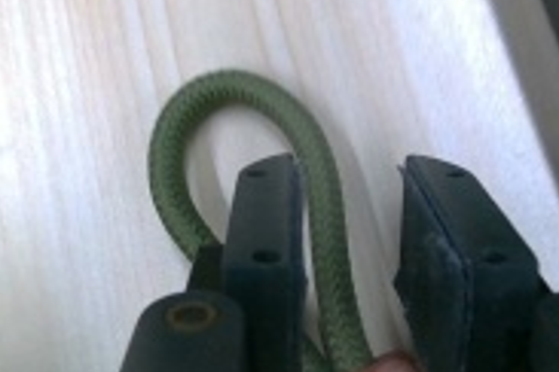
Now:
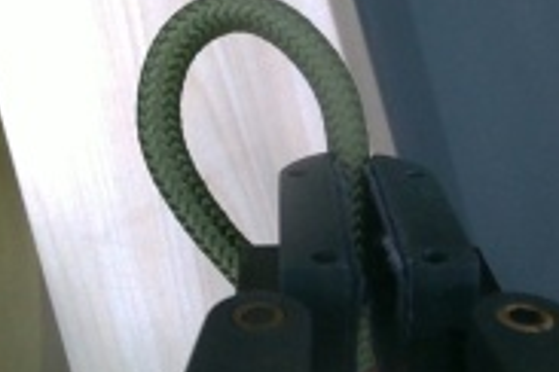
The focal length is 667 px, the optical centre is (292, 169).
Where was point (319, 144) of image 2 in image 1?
hidden
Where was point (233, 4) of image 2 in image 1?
moved
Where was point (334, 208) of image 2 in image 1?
on the gripper
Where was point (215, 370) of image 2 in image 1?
on the gripper
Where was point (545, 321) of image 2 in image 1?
on the gripper
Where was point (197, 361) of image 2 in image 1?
on the gripper
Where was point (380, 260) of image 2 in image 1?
on the gripper
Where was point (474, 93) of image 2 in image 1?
out of view
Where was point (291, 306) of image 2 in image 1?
on the gripper
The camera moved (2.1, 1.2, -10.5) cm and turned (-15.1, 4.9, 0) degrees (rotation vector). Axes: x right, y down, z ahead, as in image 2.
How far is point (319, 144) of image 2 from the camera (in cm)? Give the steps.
In image 1: hidden, so can't triangulate
Depth by eye ≈ 23.2 cm
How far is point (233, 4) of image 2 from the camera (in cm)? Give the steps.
In image 1: it moved, so can't triangulate
Depth by eye ≈ 10.3 cm
